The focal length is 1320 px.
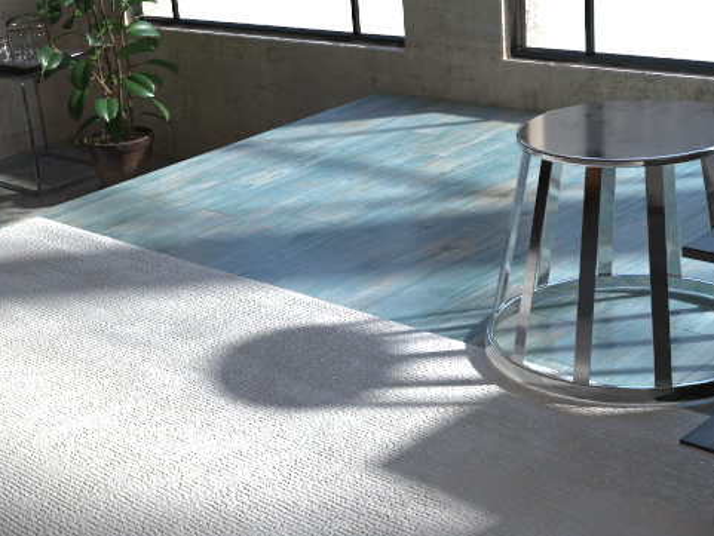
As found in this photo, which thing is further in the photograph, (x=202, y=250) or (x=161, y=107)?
(x=161, y=107)

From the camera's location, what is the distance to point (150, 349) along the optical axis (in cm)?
307

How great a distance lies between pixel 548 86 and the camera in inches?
186

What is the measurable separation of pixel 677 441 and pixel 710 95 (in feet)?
6.79

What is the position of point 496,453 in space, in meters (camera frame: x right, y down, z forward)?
(0.26, 0.35, 2.51)

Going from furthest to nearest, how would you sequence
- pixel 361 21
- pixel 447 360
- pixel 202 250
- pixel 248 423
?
pixel 361 21 → pixel 202 250 → pixel 447 360 → pixel 248 423

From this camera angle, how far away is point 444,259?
3.49m

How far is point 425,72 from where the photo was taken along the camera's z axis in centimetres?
510

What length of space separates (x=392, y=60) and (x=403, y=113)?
1.18 feet

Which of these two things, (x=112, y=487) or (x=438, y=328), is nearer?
(x=112, y=487)

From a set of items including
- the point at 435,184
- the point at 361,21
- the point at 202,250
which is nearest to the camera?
the point at 202,250

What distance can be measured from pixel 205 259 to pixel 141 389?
2.71ft

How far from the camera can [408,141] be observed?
4.56 meters

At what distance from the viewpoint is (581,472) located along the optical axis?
243 cm

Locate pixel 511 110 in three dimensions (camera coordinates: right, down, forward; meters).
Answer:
(0.55, -0.56, 4.82)

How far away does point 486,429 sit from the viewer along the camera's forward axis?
260cm

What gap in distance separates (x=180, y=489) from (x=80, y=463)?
0.25 m

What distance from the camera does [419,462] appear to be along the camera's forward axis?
2.50 m

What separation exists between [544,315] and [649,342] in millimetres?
269

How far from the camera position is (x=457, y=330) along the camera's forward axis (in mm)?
3060

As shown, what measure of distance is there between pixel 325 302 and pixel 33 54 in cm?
310

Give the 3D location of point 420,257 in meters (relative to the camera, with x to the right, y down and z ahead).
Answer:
(0.17, -0.03, 3.52)

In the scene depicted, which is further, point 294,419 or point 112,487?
point 294,419
